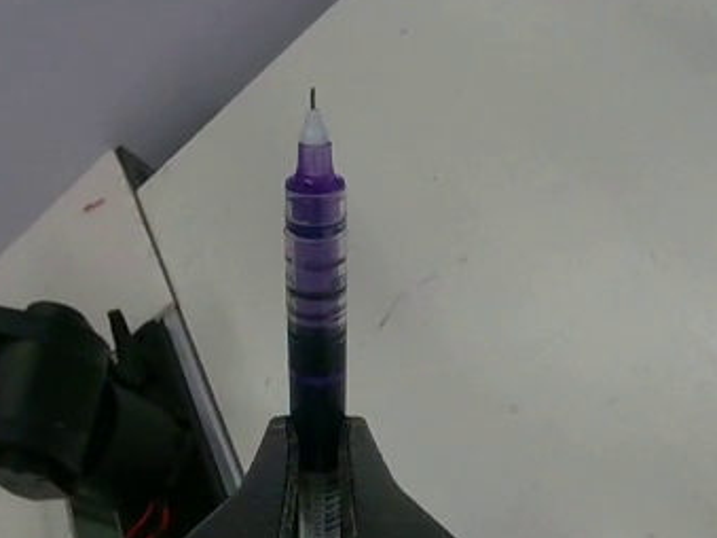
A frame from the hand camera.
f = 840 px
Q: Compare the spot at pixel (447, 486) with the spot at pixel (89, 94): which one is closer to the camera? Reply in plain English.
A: Between the spot at pixel (447, 486) and the spot at pixel (89, 94), the one closer to the camera is the spot at pixel (447, 486).
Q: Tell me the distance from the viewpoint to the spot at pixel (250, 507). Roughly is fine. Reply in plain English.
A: The spot at pixel (250, 507) sits 10 centimetres from the camera.
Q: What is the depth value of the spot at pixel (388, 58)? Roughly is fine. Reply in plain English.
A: The spot at pixel (388, 58) sits 56 centimetres from the camera.
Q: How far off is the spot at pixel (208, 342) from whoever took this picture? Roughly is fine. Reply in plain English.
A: The distance from the camera to the spot at pixel (208, 342) is 53 centimetres.
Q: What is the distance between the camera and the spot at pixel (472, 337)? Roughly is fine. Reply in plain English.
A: The camera sees the spot at pixel (472, 337) at a depth of 43 centimetres.
